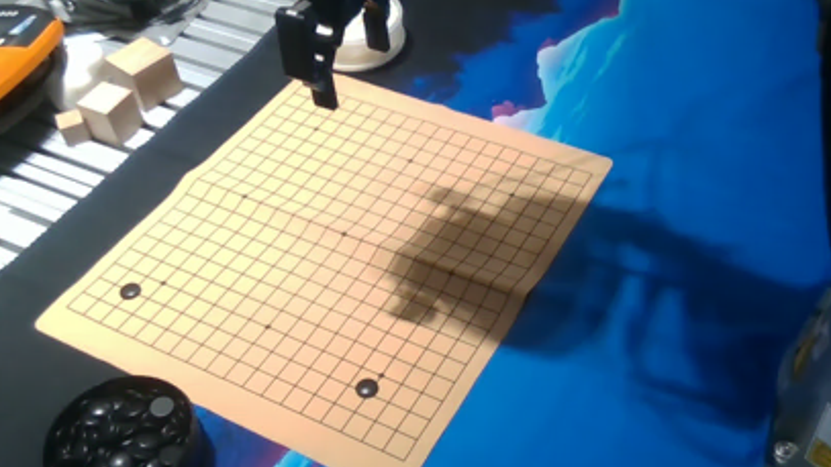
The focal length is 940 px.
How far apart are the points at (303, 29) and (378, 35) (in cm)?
13.6
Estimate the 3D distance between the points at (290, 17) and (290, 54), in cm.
3.7
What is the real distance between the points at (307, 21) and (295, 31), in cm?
1.3
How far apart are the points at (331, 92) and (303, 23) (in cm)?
8.2
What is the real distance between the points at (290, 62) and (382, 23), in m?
0.12
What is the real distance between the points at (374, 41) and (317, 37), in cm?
10.1
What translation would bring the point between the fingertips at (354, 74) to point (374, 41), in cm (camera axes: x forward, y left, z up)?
2.1, -1.6, 3.4
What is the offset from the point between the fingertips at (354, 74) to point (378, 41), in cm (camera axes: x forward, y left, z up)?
1.8, -2.0, 3.4
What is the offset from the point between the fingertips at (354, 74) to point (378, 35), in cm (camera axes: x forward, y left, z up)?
1.3, -2.0, 3.8
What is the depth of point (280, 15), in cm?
72.5
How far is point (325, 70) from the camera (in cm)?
76.8
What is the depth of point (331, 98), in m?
0.80
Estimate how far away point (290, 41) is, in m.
0.74
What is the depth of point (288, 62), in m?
0.75
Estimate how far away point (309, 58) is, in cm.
74.2
